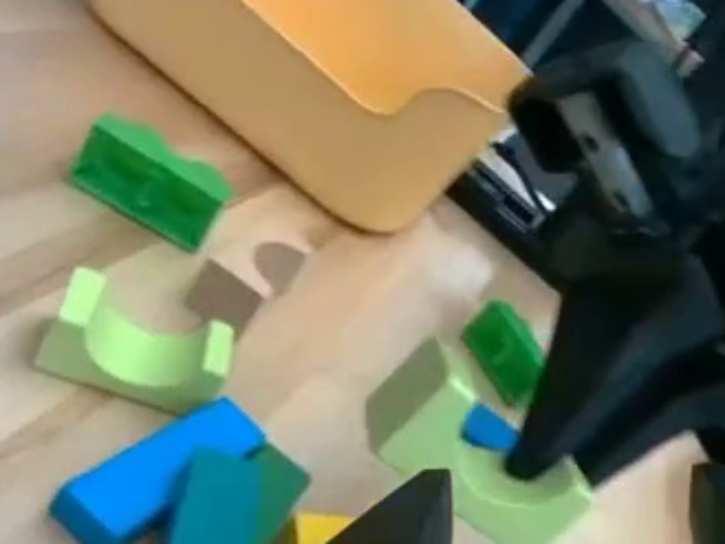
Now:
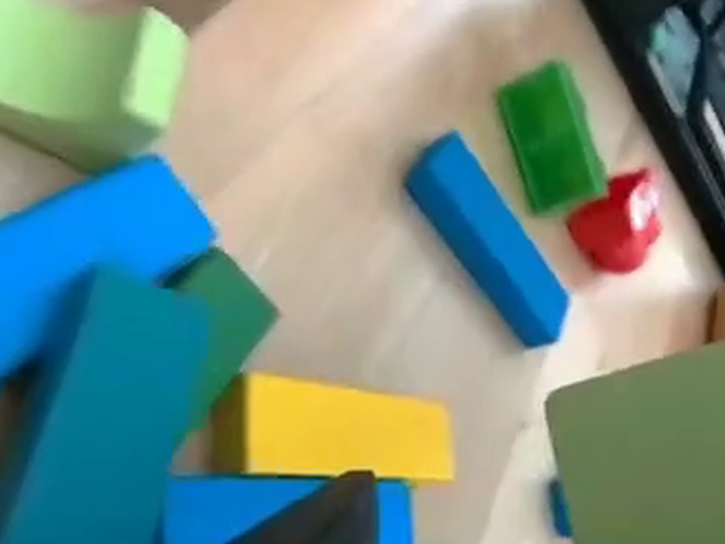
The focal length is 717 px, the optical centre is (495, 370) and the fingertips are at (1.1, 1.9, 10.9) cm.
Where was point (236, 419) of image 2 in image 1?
[290, 543]
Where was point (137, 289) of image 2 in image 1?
[222, 458]
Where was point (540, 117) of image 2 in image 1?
[499, 341]
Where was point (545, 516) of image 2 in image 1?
out of view
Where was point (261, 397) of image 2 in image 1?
[305, 526]
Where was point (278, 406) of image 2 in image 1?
[317, 530]
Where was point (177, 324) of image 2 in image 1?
[244, 475]
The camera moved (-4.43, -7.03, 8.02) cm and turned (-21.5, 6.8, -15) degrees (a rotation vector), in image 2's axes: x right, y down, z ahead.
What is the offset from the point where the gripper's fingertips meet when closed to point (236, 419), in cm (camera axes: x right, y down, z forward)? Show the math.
Same point in image 1: (290, 543)
Lens distortion: small
With the camera's turn undone = (290, 543) rotated by (21.5, -6.8, 15) degrees = (192, 201)
Shift in y = 201 - 419 = -218 px
Pixels from centre = 201 - 370 = -169 px
Depth = (focal length * move down - pixels from centre * move ahead) / shift = (717 * (-7.03) - (-169) * 8.02) / (-218) = (-5040.51 - (-1355.38)) / (-218) = -3685.13 / (-218) = 16.9 cm
Right of the camera = (x - centre x) * depth / focal length = (236 - 495) * 16.9 / 717 = -6.1 cm
Down from the camera = (y - centre y) * depth / focal length = (419 - 370) * 16.9 / 717 = 1.2 cm
Offset = (right, down, depth) - fingertips = (-6.1, 1.2, 16.9) - (1.1, 1.9, 10.9) = (-7.2, -0.7, 6.0) cm
Between the fingers? no
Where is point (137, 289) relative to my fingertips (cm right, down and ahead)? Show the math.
Same point in image 1: (222, 458)
Lens distortion: small
With the camera's turn undone = (222, 458) rotated by (21.5, -6.8, 15) degrees = (126, 89)
Shift in y = 89 - 289 = -200 px
Pixels from centre = 89 - 370 = -281 px
Depth = (focal length * move down - pixels from centre * move ahead) / shift = (717 * (-7.03) - (-281) * 8.02) / (-200) = (-5040.51 - (-2253.62)) / (-200) = -2786.89 / (-200) = 13.9 cm
Right of the camera = (x - centre x) * depth / focal length = (137 - 495) * 13.9 / 717 = -6.9 cm
Down from the camera = (y - centre y) * depth / focal length = (289 - 370) * 13.9 / 717 = -1.6 cm
Offset = (right, down, depth) - fingertips = (-6.9, -1.6, 13.9) - (1.1, 1.9, 10.9) = (-8.0, -3.5, 3.0) cm
Between the fingers? no
